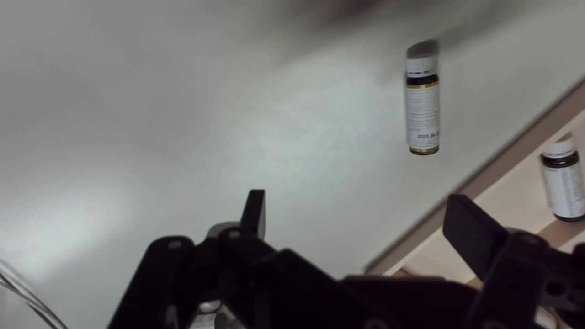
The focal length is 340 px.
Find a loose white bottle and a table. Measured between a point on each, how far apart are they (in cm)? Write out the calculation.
Loose white bottle: pixel (422, 117), depth ≈ 27.1 cm
Table: pixel (182, 90), depth ≈ 30.2 cm
Difference across the image ≈ 20.7 cm
Depth difference = 30.2 - 27.1 = 3.1 cm
Distance = √(difference across the image² + depth difference²) = √(20.7² + 3.1²) = 20.9 cm
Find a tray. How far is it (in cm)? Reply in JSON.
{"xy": [517, 156], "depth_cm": 27.8}
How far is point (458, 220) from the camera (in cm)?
14.8
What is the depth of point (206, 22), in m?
0.27
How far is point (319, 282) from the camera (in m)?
0.09
